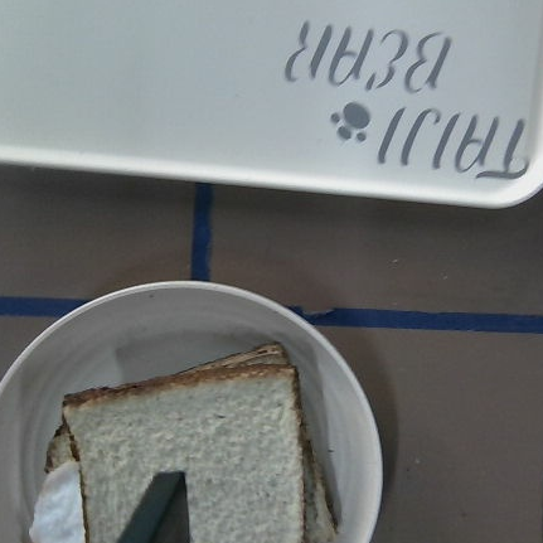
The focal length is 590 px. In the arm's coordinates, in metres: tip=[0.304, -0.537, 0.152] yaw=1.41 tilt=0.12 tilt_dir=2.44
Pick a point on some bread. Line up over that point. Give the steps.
Bread: pixel (224, 426)
Going straight down, the gripper lands at: (327, 381)
Gap right in the picture ~ -0.052 m
Gap up in the picture ~ -0.019 m
Picture right, in the arm's axes = (cos(yaw), sin(yaw)) = (cos(1.41), sin(1.41)) = (0.160, 0.987)
Picture up, in the arm's axes = (-sin(yaw), cos(yaw)) = (-0.987, 0.160)
Move = gap right * picture right + gap up * picture up = -0.052 * (0.160, 0.987) + (-0.019) * (-0.987, 0.160) = (0.010, -0.054) m
Target = tip + move = (0.304, -0.537) + (0.010, -0.054) = (0.314, -0.591) m
Length of the move = sqrt(0.010**2 + (-0.054)**2) = 0.055 m
Lined up to begin with (within 0.02 m)? 0.055 >= 0.02, so no
